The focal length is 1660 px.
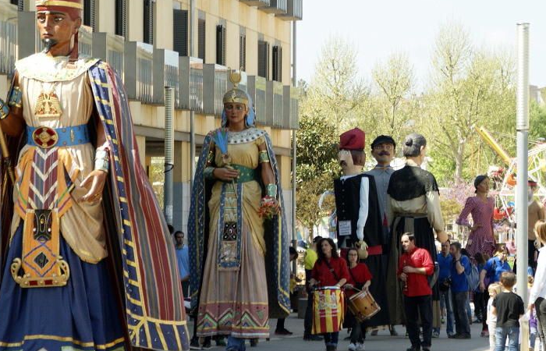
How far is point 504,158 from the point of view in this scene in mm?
78913

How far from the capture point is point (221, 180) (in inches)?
713

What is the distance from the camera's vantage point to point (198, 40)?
38.4 meters

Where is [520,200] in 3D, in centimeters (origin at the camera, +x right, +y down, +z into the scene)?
(252, 26, 1689)

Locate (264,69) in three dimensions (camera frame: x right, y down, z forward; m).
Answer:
(-0.24, -2.87, 44.75)

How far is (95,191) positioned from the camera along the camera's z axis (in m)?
12.1

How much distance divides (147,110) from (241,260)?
53.6 ft

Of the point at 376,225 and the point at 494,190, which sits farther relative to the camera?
the point at 494,190

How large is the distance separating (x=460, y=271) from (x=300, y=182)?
4343 cm

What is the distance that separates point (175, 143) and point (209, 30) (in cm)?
328

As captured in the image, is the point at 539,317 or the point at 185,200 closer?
the point at 539,317

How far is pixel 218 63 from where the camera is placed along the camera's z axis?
131 feet

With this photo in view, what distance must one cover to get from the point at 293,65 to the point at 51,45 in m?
35.1

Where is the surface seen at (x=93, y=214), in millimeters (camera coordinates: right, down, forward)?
(-1326, 285, 12310)

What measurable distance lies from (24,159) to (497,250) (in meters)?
12.9

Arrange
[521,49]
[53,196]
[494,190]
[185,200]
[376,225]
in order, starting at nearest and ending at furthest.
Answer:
[53,196], [521,49], [376,225], [185,200], [494,190]

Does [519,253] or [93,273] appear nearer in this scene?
[93,273]

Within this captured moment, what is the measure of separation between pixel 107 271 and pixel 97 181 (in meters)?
0.76

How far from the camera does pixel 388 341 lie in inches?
875

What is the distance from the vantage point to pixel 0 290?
39.9 ft

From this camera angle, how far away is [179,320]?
1258 cm

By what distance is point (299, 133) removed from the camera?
66.8 meters

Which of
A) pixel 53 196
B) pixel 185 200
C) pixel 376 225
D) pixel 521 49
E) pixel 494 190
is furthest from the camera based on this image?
pixel 494 190
